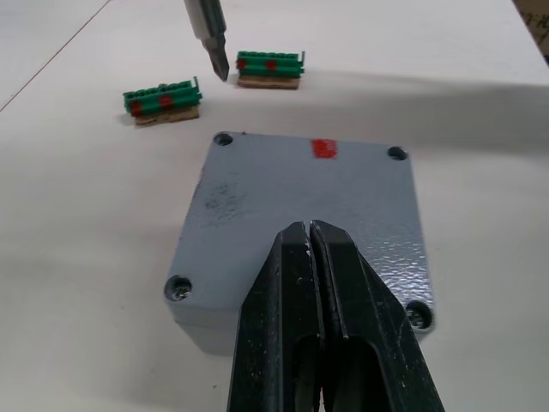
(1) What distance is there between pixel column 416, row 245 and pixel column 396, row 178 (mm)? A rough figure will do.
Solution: approx 27 mm
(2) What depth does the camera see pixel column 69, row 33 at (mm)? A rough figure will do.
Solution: Around 293 mm.
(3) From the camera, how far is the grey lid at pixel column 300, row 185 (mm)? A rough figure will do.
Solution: 117 mm.
